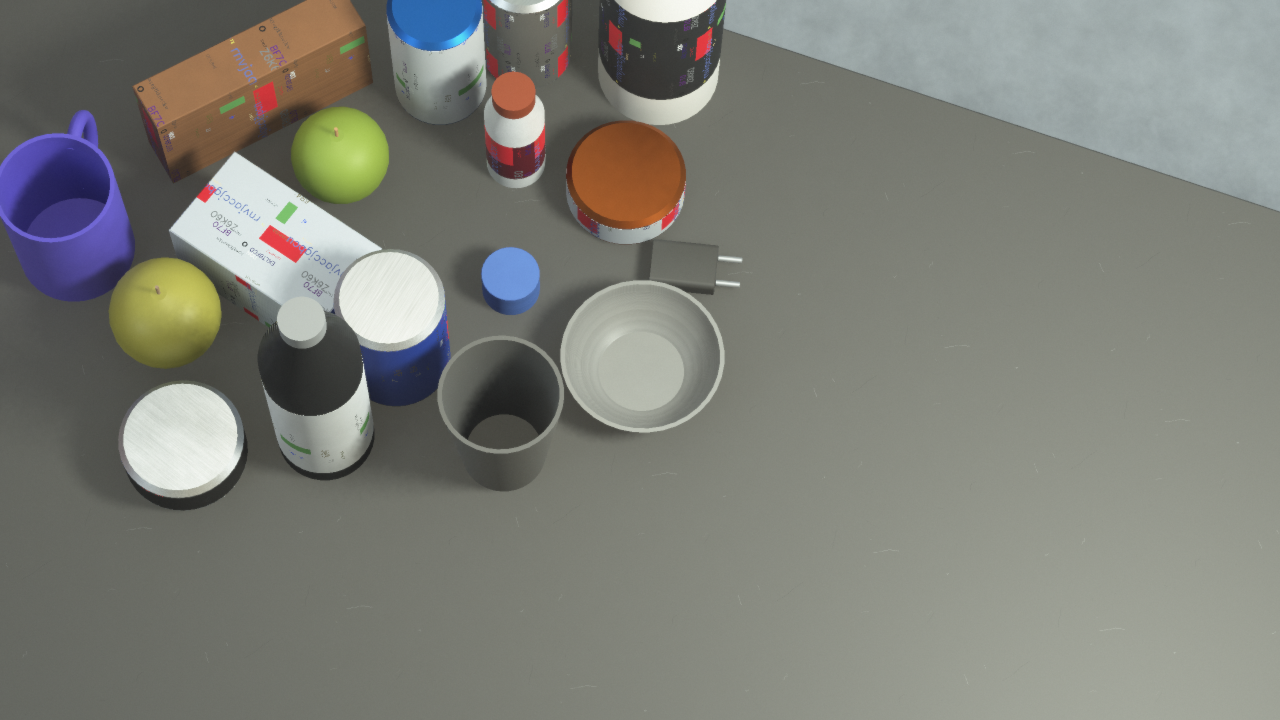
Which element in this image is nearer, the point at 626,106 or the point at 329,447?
the point at 329,447

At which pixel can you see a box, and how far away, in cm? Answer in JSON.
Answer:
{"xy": [254, 84], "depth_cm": 202.8}

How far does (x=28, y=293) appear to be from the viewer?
2056 millimetres

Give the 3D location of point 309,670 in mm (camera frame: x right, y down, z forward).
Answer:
(-221, 208, 1959)

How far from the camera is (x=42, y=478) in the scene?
6.577 ft

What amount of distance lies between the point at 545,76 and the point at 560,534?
342 mm

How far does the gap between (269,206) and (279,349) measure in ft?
0.617

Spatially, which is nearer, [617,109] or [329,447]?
[329,447]

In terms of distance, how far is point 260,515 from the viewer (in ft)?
6.557

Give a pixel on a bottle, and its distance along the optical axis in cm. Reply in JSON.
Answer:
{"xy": [514, 131], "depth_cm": 201.7}

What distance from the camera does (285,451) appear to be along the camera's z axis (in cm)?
198.7

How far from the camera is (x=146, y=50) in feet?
6.985

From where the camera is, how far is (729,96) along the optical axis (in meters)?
2.126

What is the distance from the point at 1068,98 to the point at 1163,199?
98.1 centimetres

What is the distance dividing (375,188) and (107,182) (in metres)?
0.186

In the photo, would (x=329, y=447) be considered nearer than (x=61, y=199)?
Yes

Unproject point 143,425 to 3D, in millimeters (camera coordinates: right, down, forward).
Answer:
(-337, 44, 1984)

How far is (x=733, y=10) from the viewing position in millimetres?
3098

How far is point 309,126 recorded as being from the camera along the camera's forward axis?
2.046 metres
